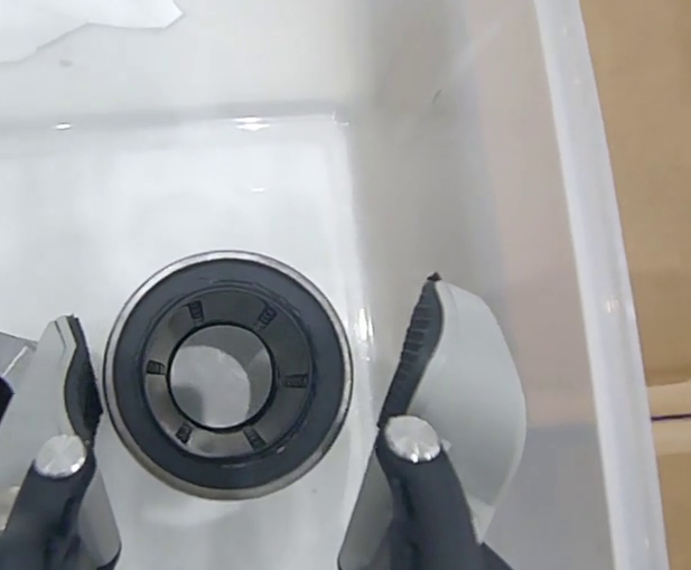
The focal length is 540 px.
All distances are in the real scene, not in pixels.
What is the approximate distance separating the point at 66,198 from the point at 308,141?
86mm

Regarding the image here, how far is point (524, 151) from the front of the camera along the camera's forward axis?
0.366ft

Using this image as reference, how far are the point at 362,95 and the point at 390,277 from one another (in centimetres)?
6.3

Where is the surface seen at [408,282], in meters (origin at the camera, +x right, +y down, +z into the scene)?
(0.018, 0.000, 0.175)

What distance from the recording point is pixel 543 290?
0.352ft

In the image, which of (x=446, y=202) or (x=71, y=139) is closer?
(x=446, y=202)

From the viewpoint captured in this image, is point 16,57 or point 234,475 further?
point 16,57

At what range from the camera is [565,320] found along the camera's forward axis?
10.1cm

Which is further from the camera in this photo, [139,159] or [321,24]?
[139,159]

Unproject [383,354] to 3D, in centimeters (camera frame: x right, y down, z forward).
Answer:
(1.1, 2.4, 18.5)

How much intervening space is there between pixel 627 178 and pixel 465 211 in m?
0.11

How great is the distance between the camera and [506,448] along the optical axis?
0.306 feet

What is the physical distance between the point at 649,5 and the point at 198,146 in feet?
0.62

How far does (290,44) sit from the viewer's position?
0.526ft

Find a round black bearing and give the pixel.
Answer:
[326, 375]

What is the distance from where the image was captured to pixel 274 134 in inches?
7.49

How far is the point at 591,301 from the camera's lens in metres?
0.10

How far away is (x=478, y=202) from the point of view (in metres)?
0.13
